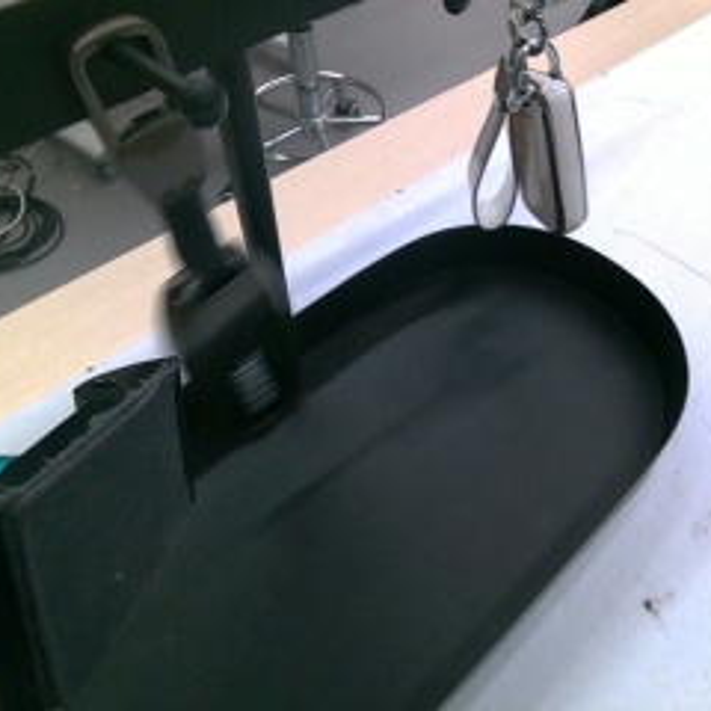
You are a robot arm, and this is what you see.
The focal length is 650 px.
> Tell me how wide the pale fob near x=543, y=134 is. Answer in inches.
0.9in
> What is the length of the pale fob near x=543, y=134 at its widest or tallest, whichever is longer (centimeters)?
5.9cm
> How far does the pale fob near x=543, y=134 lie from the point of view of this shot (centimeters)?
23.2cm
